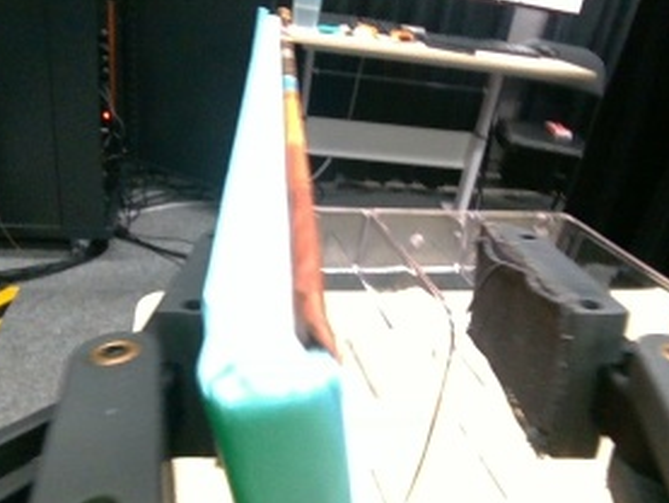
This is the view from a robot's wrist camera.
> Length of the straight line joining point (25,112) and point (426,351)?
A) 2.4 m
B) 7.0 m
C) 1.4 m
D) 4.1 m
C
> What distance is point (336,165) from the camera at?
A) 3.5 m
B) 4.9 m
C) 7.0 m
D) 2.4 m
D
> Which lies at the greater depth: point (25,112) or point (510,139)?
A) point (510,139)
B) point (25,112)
A
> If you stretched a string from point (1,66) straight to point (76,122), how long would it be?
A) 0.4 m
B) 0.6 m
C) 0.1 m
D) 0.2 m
D
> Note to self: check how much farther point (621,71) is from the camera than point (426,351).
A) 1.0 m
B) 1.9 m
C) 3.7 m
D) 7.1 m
A
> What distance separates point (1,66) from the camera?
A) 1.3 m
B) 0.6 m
A
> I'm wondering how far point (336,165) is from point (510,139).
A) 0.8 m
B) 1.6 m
A
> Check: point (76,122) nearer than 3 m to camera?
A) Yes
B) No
A
